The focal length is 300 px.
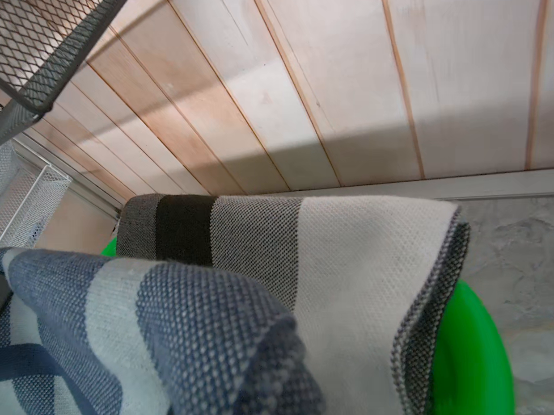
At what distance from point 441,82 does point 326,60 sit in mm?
86

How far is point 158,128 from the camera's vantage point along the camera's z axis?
38.8 centimetres

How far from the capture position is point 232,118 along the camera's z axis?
0.354 m

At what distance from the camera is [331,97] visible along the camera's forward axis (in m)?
0.300

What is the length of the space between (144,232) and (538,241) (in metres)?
0.299

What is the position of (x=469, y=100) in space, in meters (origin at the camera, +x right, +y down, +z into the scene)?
(0.140, -0.074, 0.271)

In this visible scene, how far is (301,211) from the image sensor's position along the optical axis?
19.2 centimetres

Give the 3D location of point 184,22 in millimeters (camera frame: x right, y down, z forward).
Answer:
(-86, -156, 271)

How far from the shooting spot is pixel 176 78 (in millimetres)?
321

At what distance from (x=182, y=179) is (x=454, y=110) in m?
0.350

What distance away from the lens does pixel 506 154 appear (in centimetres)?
29.9

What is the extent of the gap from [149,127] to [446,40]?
322 mm

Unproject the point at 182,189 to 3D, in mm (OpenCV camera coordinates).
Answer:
(-165, -29, 497)

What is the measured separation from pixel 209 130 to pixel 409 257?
11.36 inches

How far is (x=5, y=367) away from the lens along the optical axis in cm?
16.3

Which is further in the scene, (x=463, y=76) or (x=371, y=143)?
(x=371, y=143)

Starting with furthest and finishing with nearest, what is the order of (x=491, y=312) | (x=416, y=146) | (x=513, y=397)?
(x=416, y=146) > (x=491, y=312) > (x=513, y=397)

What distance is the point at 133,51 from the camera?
0.998 ft

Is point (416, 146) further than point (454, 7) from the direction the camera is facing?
Yes

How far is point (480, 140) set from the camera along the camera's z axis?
0.295 metres

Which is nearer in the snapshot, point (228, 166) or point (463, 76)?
point (463, 76)

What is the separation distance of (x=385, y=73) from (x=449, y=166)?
0.365 feet

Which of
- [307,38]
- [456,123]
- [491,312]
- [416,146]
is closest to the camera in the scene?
[491,312]
